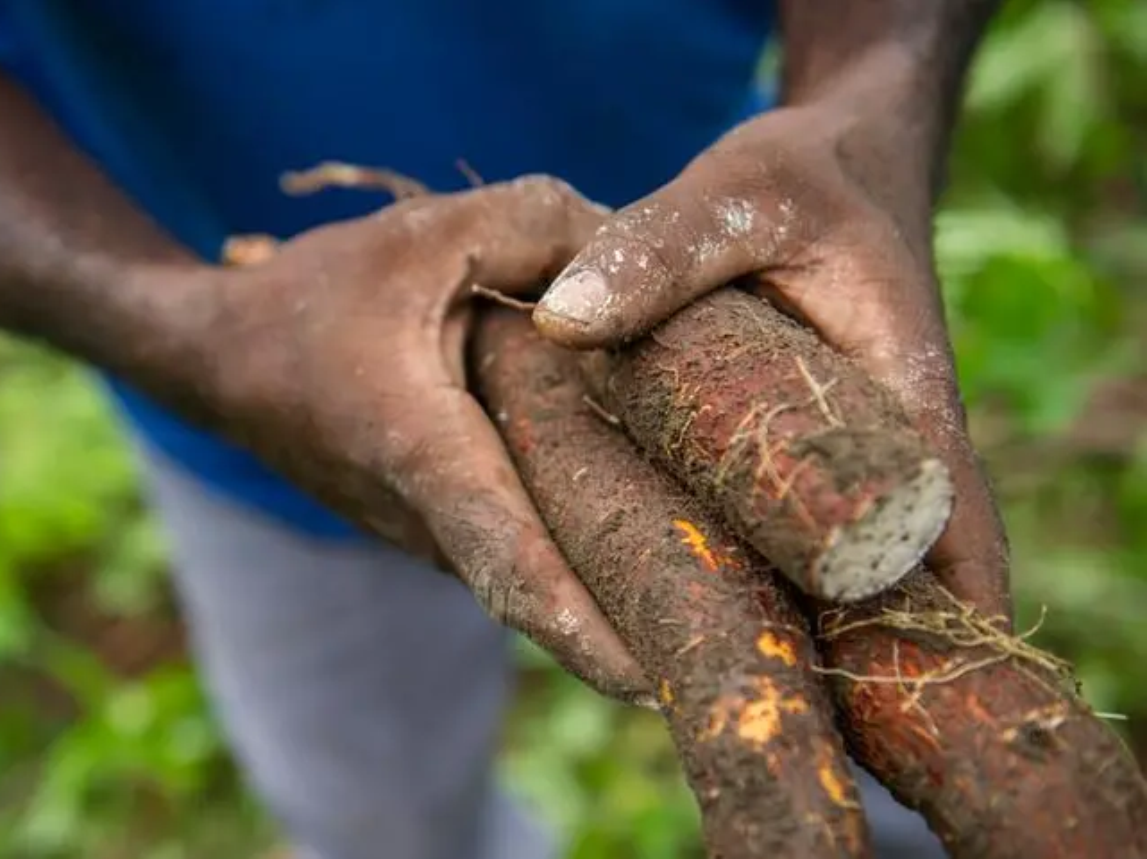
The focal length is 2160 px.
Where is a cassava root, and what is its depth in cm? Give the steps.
Pixel: (781, 442)
Edge pixels: (641, 339), (924, 553)
Apparent size = √((924 - 641)² + (553 - 339)²) = 355 px
Actual size ≈ 10.0 cm
Depth = focal length × actual size / apparent size = 2160 × 10.0 / 355 = 60.8 cm
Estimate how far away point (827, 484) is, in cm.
58.5
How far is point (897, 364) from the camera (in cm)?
63.4
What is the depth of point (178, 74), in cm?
87.6
